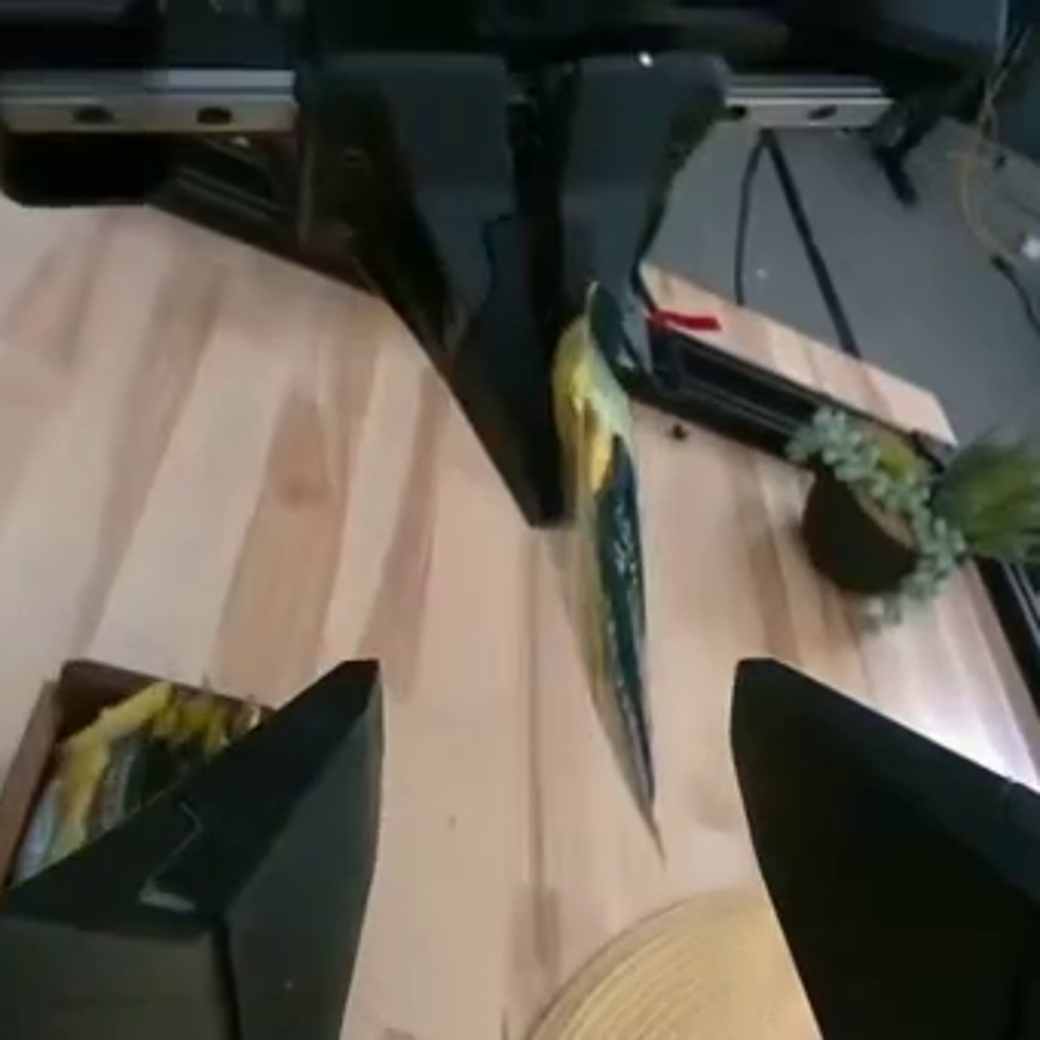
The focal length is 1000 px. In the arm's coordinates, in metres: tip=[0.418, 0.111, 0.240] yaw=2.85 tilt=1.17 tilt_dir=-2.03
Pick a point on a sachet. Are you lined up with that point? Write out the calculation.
Sachet: pixel (610, 582)
Where the gripper would land, going straight down: below the image
Gap right in the image ≈ 0.012 m
Gap up in the image ≈ 0.033 m
Image right, in the arm's axes = (cos(yaw), sin(yaw)) = (cos(2.85), sin(2.85)) = (-0.958, 0.287)
Image up, in the arm's axes = (-sin(yaw), cos(yaw)) = (-0.287, -0.958)
Move = gap right · image right + gap up · image up = 0.012 · (-0.958, 0.287) + 0.033 · (-0.287, -0.958) = (-0.021, -0.028) m
Target = tip + move = (0.418, 0.111) + (-0.021, -0.028) = (0.397, 0.083) m
Distance to move = √((-0.021)² + (-0.028)²) = 0.035 m
Lined up (within 0.02 m)? 0.035 ≥ 0.02, so no
